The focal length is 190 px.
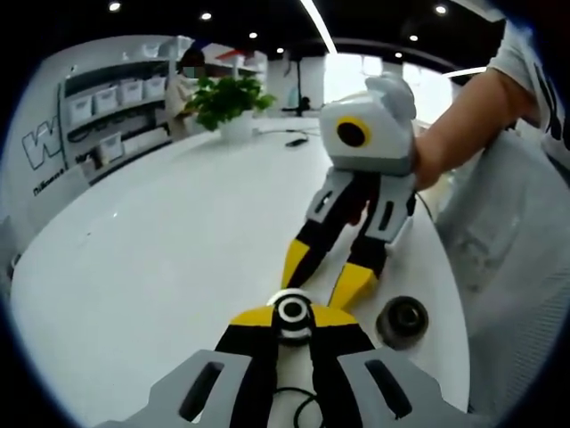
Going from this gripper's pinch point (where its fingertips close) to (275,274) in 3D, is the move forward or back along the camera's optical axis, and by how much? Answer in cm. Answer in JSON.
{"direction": "forward", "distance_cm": 5.6}

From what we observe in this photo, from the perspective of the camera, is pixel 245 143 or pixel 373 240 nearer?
pixel 373 240

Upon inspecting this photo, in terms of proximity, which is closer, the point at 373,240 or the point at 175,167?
the point at 373,240

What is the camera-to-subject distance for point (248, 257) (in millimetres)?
191

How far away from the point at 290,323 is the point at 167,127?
2789 mm

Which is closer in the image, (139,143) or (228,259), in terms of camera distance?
(228,259)

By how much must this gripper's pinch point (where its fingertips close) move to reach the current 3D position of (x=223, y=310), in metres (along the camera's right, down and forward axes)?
(-0.059, 0.018, 0.022)

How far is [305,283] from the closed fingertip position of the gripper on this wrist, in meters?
0.048

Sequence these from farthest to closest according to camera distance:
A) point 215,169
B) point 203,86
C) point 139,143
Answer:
point 139,143, point 203,86, point 215,169

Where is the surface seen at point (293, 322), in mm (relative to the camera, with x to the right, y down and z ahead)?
(3, 70, 115)

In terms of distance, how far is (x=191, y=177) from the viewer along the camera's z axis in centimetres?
39.7

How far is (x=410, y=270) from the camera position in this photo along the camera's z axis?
0.164 metres

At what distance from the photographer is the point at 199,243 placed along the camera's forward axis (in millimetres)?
208

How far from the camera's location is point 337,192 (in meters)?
0.167

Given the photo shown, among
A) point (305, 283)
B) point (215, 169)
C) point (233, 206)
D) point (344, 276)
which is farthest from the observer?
point (215, 169)

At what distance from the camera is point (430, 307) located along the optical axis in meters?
0.124

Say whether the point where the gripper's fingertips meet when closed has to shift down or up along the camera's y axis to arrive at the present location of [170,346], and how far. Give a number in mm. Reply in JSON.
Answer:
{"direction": "down", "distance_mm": 43}

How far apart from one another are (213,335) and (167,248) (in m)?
0.134

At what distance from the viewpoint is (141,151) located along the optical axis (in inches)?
64.11

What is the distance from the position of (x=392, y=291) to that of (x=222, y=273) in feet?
0.535

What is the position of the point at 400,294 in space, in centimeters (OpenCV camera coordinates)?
(10.1, 6.9, 14.2)

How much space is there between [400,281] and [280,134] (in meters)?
0.815

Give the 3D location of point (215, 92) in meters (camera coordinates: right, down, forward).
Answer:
(-0.270, -0.464, 0.542)

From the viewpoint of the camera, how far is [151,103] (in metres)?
1.512

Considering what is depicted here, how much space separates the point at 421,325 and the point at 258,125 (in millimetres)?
1287

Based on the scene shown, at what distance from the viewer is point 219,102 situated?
56.8 centimetres

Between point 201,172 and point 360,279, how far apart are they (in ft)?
1.409
